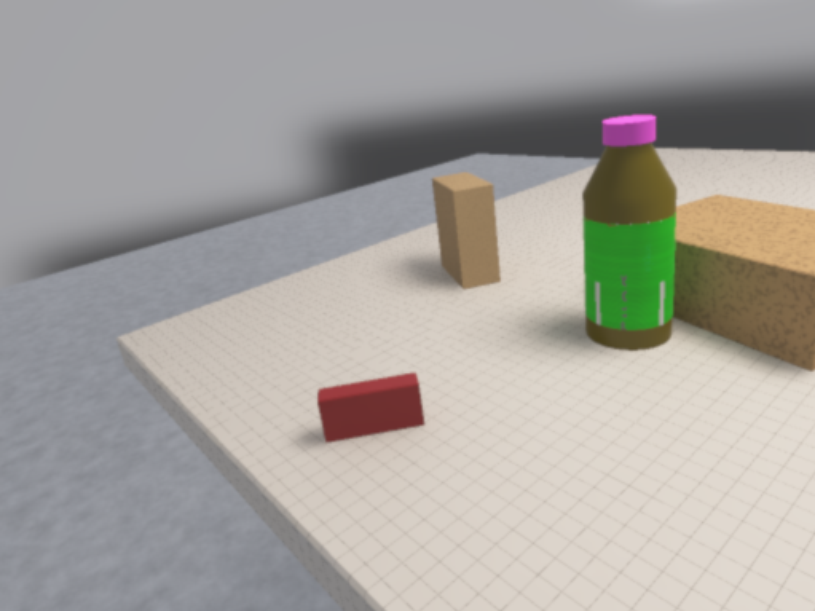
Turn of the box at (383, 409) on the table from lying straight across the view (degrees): 7
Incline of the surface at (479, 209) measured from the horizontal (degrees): 90
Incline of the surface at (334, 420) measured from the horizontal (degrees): 90
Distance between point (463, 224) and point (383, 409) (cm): 21.2
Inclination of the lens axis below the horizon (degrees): 23
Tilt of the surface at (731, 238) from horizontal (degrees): 0
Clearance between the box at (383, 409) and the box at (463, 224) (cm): 18.4
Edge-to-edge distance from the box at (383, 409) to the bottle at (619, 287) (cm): 13.3
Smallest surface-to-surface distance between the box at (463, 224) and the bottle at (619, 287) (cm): 10.9
